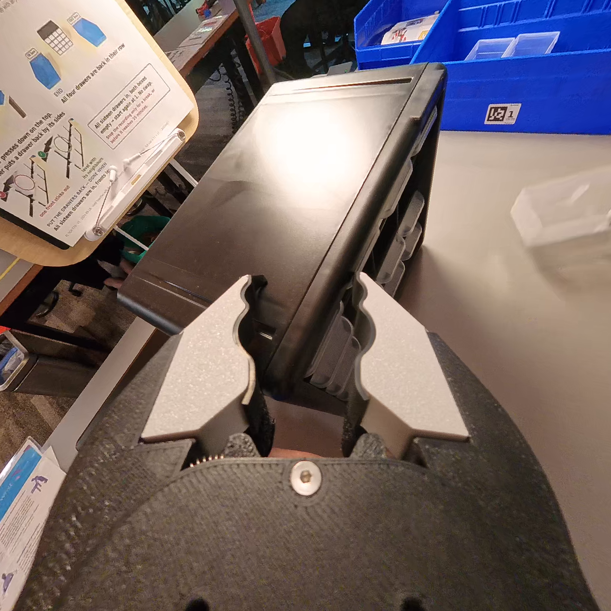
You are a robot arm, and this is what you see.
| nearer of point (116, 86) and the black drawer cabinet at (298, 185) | the black drawer cabinet at (298, 185) |
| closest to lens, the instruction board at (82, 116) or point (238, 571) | point (238, 571) |
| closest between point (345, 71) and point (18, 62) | point (18, 62) |
